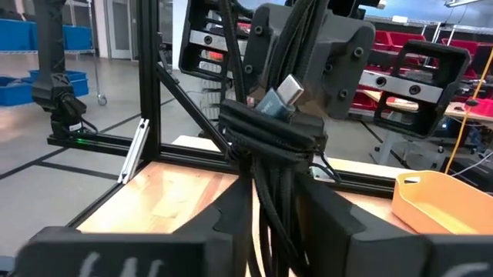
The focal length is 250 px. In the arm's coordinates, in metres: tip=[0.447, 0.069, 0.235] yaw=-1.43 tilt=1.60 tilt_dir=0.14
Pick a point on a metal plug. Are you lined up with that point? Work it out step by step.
Metal plug: pixel (289, 91)
Spot straight below the gripper: (271, 181)
Gap right in the picture ≈ 0.001 m
Gap up in the picture ≈ -0.004 m
Picture right, in the arm's axes = (cos(yaw), sin(yaw)) = (cos(-1.43), sin(-1.43)) = (0.140, -0.990)
Picture up, in the arm's axes = (-sin(yaw), cos(yaw)) = (0.990, 0.140)
Move = gap right × picture right + gap up × picture up = 0.001 × (0.140, -0.990) + (-0.004) × (0.990, 0.140) = (-0.004, -0.002) m
New position = tip + move = (0.447, 0.069) + (-0.004, -0.002) = (0.443, 0.067) m
Length of the move = √((-0.004)² + (-0.002)²) = 0.004 m
Lined up (within 0.02 m)? 0.004 < 0.02, so yes
